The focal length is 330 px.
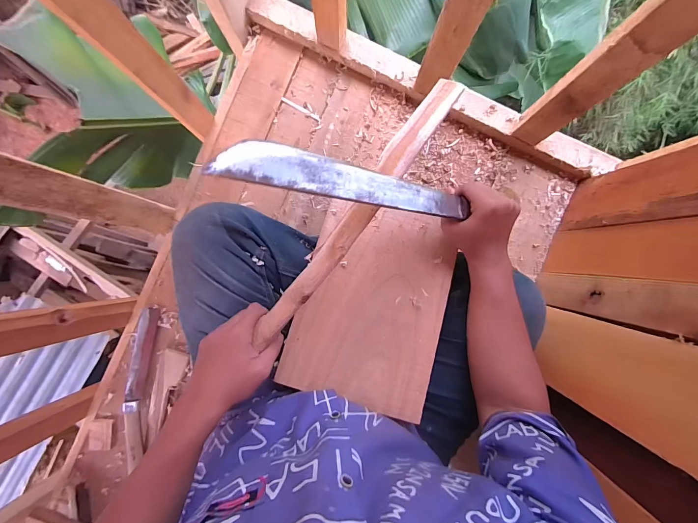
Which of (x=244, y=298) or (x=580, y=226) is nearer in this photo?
(x=244, y=298)

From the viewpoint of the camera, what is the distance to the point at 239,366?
383mm

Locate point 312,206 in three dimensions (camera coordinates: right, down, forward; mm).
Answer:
(-72, -109, 668)

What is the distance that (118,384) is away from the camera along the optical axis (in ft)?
2.196

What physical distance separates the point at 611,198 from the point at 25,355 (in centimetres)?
209.2

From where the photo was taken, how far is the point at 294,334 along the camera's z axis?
464 mm

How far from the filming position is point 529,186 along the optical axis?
0.665 m

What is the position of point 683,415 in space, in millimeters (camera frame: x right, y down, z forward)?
(330, 152, 330)

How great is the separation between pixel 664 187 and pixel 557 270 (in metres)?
0.210

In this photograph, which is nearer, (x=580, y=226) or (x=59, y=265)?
(x=580, y=226)

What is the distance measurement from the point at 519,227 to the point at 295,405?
0.542m

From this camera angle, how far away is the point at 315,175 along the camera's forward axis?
0.327 m

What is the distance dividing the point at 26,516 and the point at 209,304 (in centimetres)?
61.6

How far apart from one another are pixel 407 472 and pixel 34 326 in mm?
528

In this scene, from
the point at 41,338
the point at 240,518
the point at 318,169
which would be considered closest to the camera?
the point at 240,518

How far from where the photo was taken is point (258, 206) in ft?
2.196

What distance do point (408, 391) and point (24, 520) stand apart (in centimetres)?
76.6

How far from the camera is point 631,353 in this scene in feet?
1.317

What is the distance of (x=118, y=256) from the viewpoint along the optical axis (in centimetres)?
203.6

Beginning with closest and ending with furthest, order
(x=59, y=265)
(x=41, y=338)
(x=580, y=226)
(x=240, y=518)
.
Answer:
(x=240, y=518), (x=41, y=338), (x=580, y=226), (x=59, y=265)

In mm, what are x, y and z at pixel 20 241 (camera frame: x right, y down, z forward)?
(-1483, -89, 1512)

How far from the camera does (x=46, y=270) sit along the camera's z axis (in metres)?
1.533

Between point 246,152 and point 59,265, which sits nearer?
point 246,152
